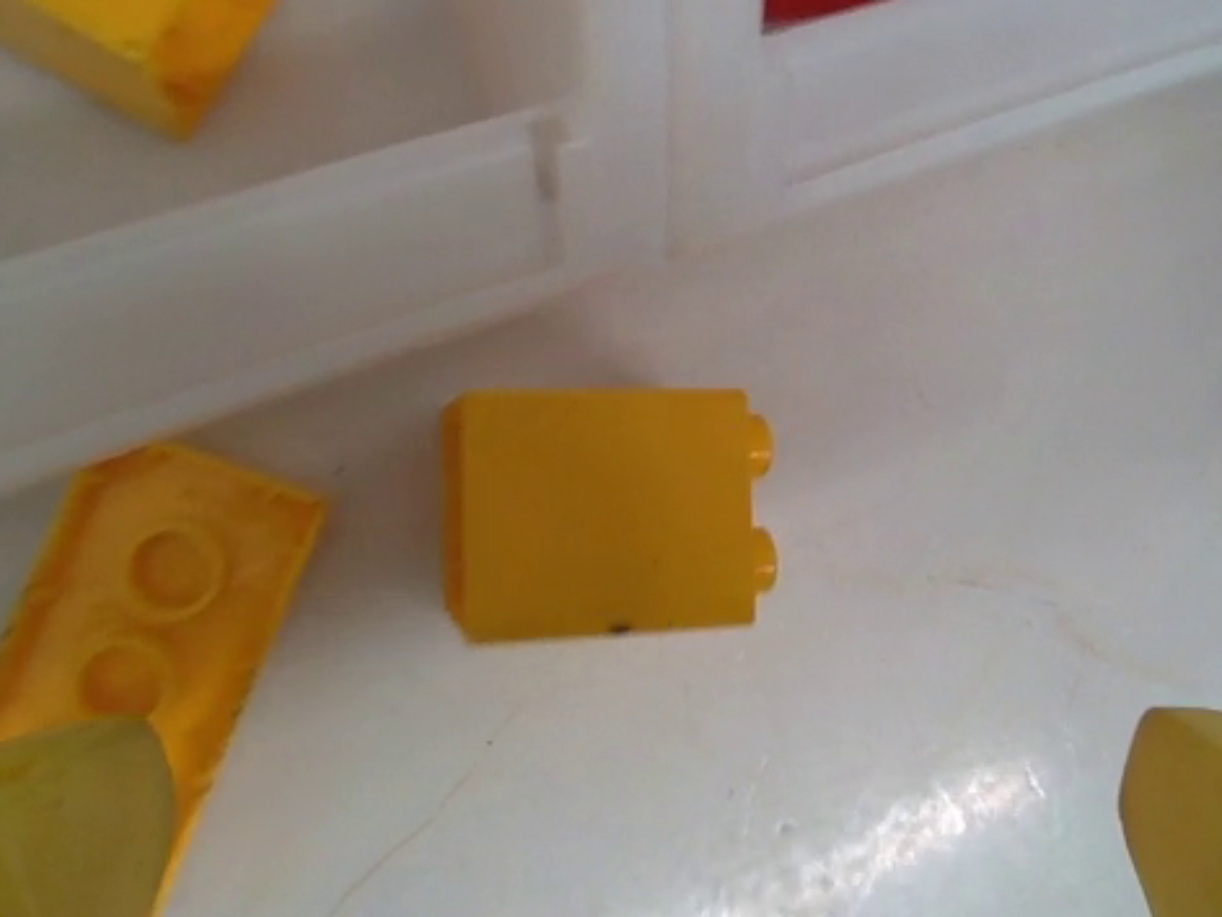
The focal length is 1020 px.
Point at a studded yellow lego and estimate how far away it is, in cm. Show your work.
Position in the image: (174, 555)
Edges: (31, 580), (252, 676)
Span in the image = √((252 − 31)² + (676 − 580)²) = 241 px
True span ≈ 3.0 cm
Depth = focal length × true span / span in the image = 1020 × 3.0 / 241 = 12.7 cm
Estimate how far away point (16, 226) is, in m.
0.14
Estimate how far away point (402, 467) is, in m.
0.15
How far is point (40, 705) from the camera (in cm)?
12.7
